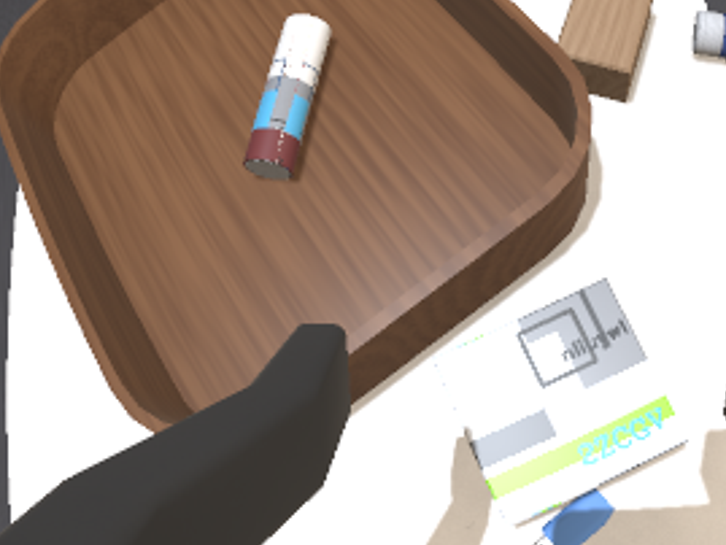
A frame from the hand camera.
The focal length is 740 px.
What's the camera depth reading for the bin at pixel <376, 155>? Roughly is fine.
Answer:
0.30 metres.
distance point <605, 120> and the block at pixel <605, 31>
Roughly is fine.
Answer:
0.04 metres.
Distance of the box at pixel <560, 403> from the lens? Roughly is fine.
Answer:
0.24 metres.
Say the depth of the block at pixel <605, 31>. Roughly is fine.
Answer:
0.27 metres.
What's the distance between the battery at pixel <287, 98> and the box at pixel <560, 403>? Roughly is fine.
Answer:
0.16 metres.
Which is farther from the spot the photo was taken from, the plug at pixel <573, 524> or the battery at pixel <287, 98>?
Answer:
The battery.
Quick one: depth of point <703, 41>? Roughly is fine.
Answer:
0.27 metres.
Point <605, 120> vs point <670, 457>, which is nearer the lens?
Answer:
Point <670, 457>.
